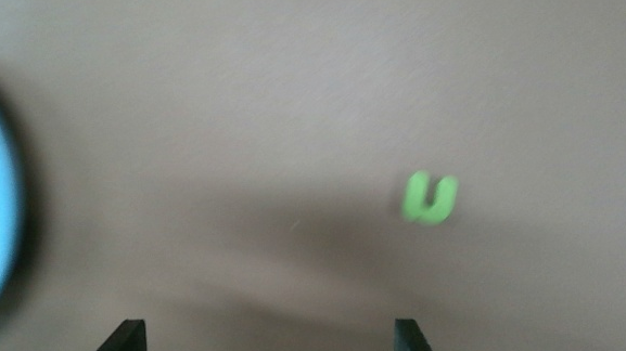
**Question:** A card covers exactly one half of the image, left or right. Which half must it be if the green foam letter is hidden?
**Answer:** right

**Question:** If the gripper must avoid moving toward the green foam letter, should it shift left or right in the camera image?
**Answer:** left

